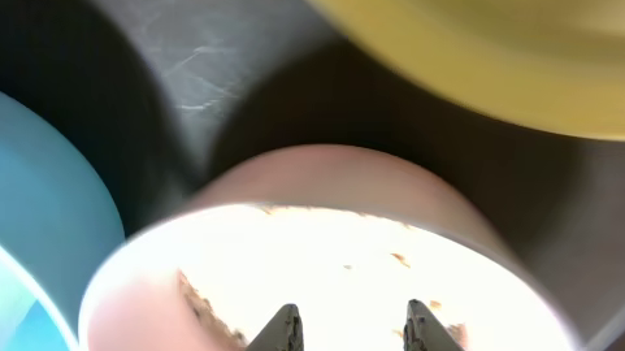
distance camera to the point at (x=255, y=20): 10.3 cm.
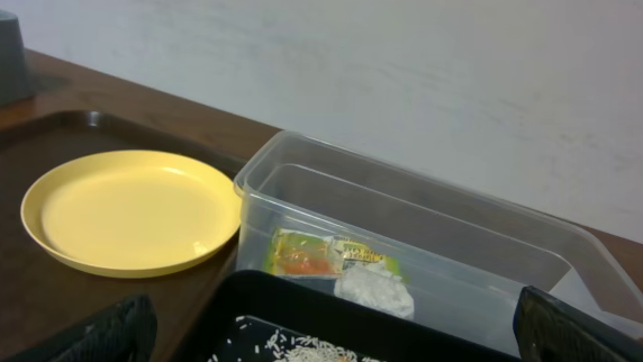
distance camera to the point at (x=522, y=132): 55.9 cm.
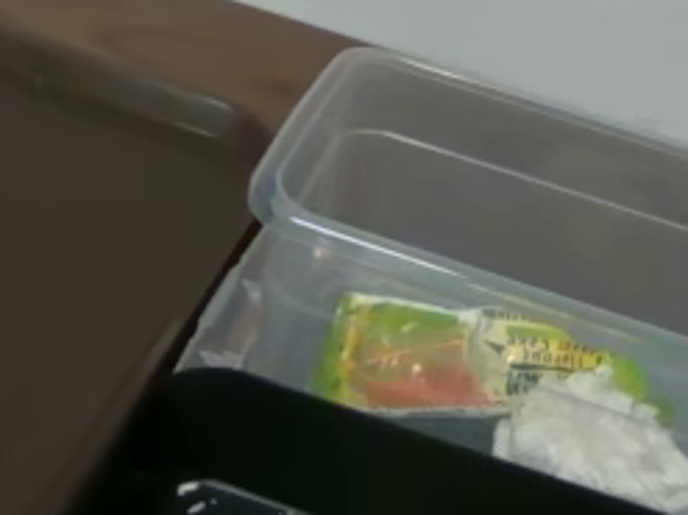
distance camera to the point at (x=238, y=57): 55.0 cm.
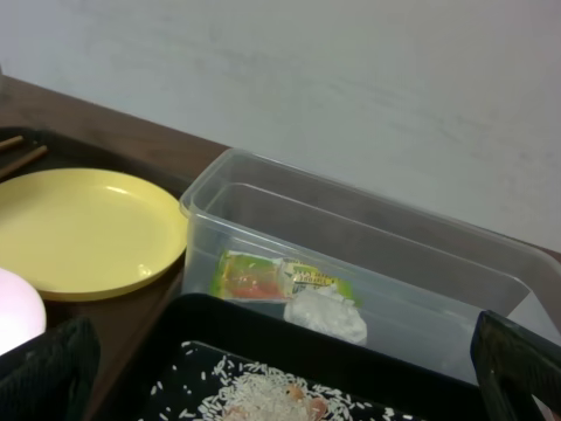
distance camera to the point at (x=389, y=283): 25.8 cm.
